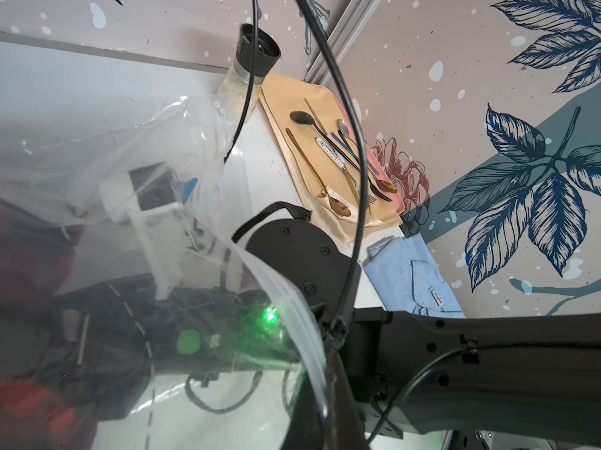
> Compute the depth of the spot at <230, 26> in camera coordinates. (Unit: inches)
around 19.5 inches
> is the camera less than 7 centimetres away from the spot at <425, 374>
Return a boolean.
false
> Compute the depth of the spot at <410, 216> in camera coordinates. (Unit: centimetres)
around 62.9 centimetres
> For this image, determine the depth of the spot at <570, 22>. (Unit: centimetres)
around 35.4 centimetres
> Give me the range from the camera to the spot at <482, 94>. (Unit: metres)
around 0.457 metres
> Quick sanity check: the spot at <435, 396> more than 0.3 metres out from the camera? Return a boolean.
false
